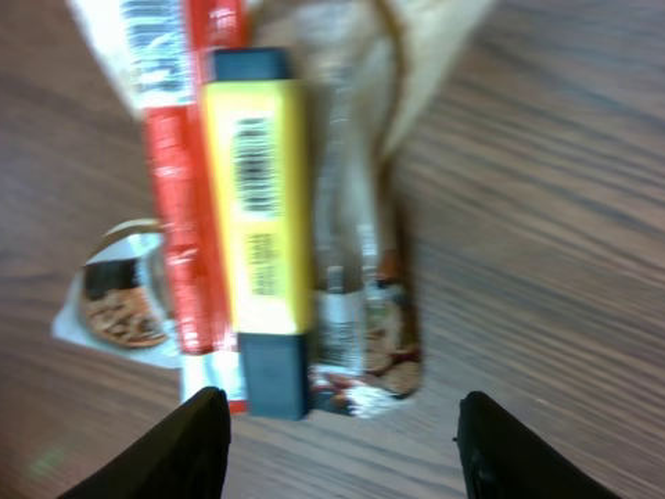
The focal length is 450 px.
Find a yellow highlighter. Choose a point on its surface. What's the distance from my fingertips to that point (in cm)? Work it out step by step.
Where the fingertips would meet: at (347, 412), depth ≈ 9.5 cm
Yellow highlighter: at (251, 103), depth ≈ 11.7 cm
Forward = object depth − fingertip depth = 11.7 − 9.5 = 2.2 cm
Right of the fingertips ≈ -2.5 cm
Down from the fingertips ≈ -7.3 cm
Straight-line distance = √(forward² + right² + down²) = √(2.2² + (-2.5)² + (-7.3)²) = 8.0 cm
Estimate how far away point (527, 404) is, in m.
0.179
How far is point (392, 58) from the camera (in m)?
0.135
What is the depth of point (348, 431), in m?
0.208
